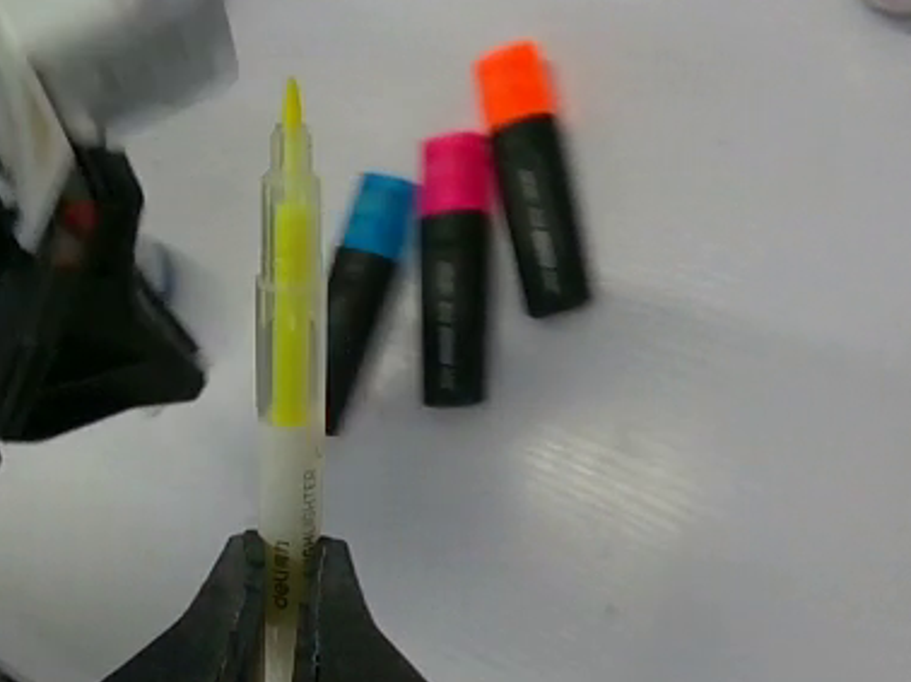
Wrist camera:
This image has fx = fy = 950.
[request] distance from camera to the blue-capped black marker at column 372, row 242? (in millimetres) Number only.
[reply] 368
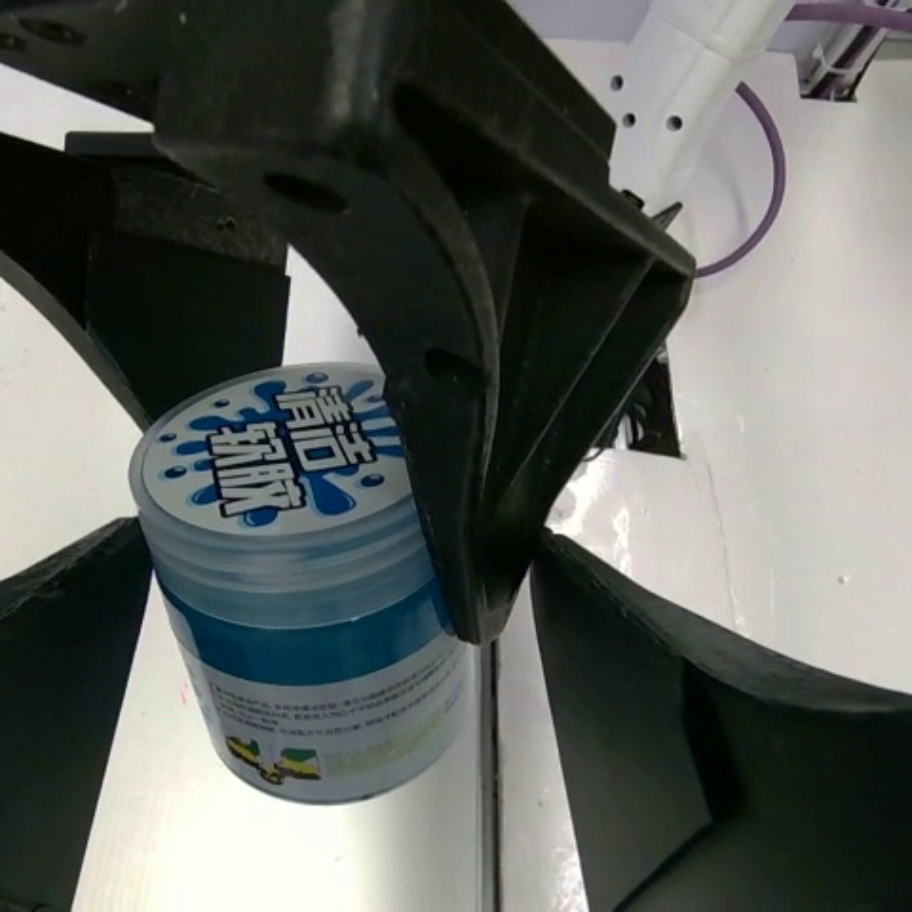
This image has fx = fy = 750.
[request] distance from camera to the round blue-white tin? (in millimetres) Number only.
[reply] 128
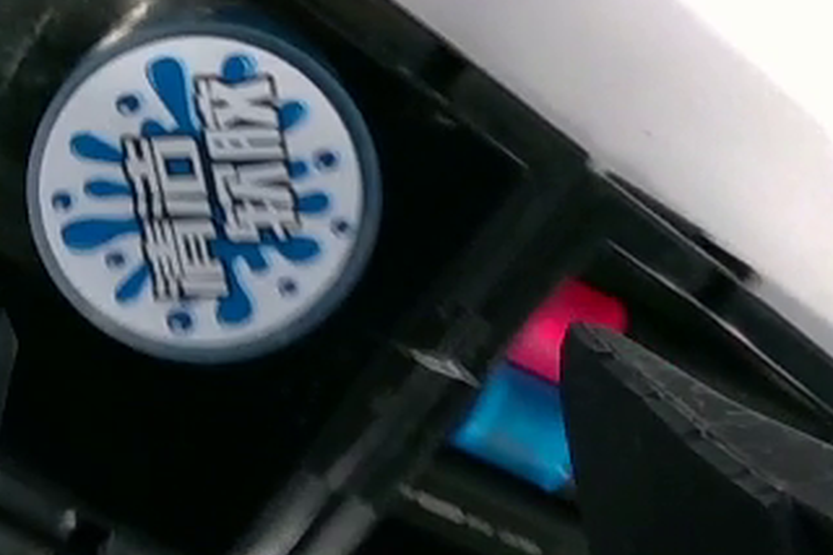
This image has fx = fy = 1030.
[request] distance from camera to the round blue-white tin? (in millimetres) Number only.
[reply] 186
